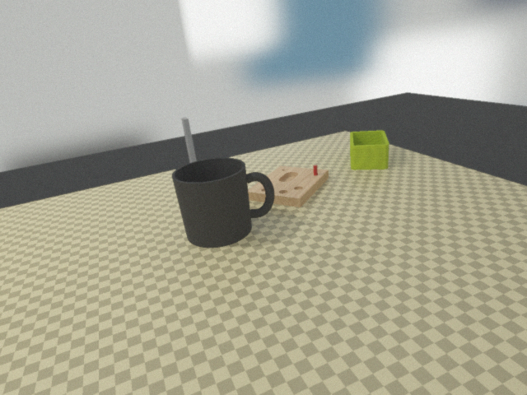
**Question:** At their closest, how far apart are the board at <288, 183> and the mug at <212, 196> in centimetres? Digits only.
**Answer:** 4.2

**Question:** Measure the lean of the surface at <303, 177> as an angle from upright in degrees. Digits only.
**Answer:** 90

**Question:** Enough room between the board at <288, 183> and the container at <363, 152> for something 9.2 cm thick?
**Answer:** Nope

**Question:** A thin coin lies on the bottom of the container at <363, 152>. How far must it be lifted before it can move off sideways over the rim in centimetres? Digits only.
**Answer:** 3.2

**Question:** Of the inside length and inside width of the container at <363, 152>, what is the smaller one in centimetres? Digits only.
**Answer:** 4.4

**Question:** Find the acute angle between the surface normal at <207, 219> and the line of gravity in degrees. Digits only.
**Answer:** 88

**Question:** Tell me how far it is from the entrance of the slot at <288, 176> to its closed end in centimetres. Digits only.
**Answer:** 0.7

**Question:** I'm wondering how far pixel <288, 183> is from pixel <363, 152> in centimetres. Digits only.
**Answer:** 12.6

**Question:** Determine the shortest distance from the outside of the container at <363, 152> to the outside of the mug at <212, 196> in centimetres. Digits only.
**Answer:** 18.7

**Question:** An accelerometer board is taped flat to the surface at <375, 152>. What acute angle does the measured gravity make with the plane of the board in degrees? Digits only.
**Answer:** 0

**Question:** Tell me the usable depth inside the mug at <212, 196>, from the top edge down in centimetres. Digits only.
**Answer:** 6.8

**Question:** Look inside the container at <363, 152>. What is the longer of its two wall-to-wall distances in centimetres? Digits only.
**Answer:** 7.2

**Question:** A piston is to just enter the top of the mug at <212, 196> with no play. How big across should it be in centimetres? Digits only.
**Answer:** 7.1

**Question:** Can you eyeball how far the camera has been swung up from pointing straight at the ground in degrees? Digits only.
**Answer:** 66

